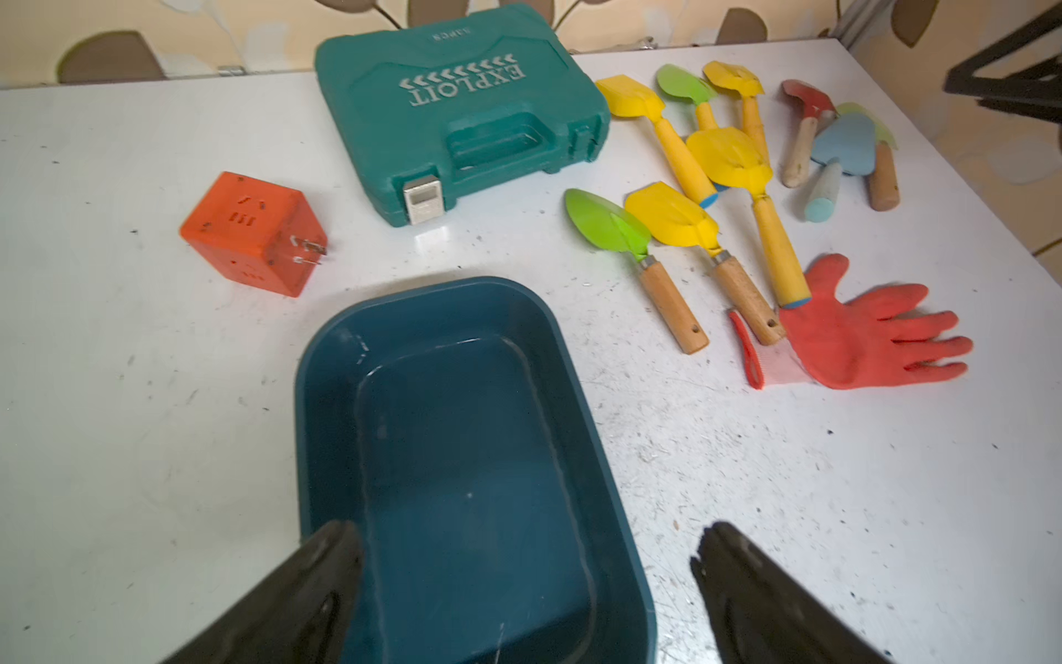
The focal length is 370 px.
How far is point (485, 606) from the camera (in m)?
0.24
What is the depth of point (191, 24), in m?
0.40
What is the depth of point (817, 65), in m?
0.55
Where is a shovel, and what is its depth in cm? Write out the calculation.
Location: (606, 224)
Edges: (579, 189), (708, 340)
Size in the image = sqrt((708 - 579)**2 + (340 - 189)**2) = 199 px
Physical size ~ 18.4 cm
Distance = focal length * physical size / size in the image = 370 * 18.4 / 199 = 34.2 cm
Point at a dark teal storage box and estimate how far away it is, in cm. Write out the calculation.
Location: (466, 102)
Edges: (343, 141), (572, 59)
Size in the image = sqrt((572 - 343)**2 + (141 - 59)**2) = 243 px
Physical size ~ 24.2 cm
Distance = focal length * physical size / size in the image = 370 * 24.2 / 243 = 36.8 cm
